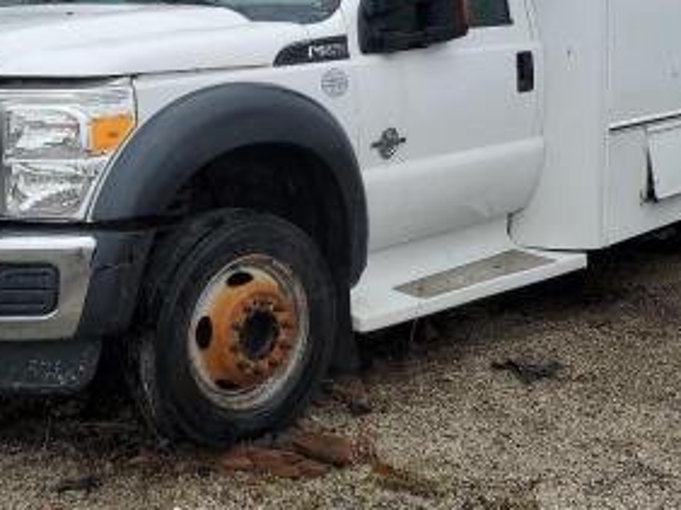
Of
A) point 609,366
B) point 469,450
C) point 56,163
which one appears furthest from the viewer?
point 609,366

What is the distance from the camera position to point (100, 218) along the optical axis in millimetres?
3843

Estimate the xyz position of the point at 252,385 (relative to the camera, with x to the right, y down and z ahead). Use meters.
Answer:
(-0.32, 0.47, 4.46)

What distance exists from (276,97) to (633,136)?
235cm

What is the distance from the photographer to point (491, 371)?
5368mm

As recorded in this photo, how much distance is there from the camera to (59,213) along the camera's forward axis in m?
3.85

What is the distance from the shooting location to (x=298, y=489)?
4217 millimetres

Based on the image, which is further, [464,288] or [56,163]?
[464,288]

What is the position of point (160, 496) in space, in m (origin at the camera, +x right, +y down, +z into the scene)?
(-0.60, 0.80, 4.14)

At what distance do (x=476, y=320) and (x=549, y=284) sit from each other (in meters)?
0.84

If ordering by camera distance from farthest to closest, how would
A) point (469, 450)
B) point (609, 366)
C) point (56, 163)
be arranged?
1. point (609, 366)
2. point (469, 450)
3. point (56, 163)

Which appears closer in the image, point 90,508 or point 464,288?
point 90,508

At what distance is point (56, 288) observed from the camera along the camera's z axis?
3.81 m

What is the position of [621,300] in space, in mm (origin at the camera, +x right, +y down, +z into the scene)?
(1475, 234, 6457)

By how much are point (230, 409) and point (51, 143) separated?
3.89 feet

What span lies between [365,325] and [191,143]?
117cm

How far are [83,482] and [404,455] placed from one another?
1.14 meters

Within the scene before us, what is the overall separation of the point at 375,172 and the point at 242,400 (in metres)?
1.05

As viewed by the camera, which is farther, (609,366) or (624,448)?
(609,366)

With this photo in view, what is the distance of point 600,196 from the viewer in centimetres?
571

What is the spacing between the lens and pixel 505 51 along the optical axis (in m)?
5.38

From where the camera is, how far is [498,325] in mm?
6018

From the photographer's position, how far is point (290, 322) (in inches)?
177
